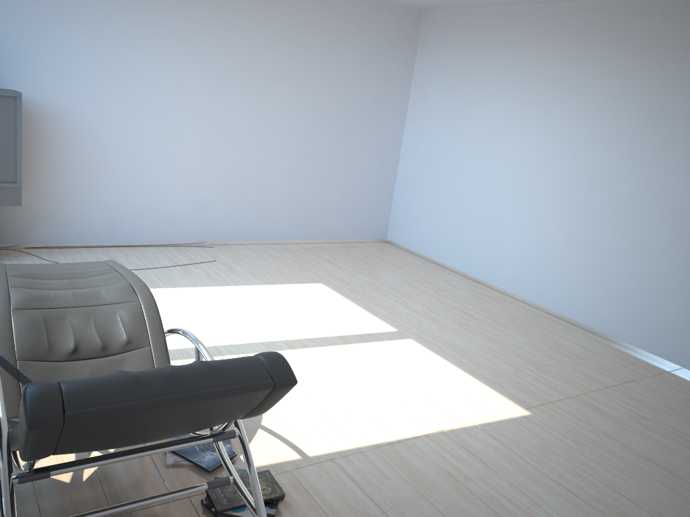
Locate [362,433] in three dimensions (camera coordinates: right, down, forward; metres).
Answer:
(0.09, 0.97, 3.30)

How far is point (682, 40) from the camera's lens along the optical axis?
4.81 meters

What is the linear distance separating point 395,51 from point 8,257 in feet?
15.8

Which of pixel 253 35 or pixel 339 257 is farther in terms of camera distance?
pixel 339 257

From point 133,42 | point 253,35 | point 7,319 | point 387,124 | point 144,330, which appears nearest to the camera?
point 7,319

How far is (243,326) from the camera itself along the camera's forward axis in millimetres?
4527

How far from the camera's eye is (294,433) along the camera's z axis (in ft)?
10.5

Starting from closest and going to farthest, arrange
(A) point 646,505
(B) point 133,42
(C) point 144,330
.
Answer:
(C) point 144,330
(A) point 646,505
(B) point 133,42

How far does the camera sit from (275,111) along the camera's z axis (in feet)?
21.8

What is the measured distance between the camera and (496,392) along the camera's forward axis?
4.04 m

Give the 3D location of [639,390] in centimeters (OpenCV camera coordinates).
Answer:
(217, 98, 440)

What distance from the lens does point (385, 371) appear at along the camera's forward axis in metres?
4.11

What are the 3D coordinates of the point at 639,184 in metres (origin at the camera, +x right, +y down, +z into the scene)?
(2.53, -0.64, 5.14)

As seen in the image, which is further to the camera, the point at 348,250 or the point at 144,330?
the point at 348,250

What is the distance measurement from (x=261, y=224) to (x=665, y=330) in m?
4.25

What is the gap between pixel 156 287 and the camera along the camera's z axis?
16.7 feet

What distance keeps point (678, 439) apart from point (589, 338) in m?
1.70

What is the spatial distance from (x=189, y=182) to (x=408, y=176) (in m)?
2.80

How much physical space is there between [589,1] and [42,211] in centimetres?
544

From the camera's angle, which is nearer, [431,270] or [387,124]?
[431,270]

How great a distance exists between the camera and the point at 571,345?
5133 mm

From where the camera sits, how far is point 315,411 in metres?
3.46

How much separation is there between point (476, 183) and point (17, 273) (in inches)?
194
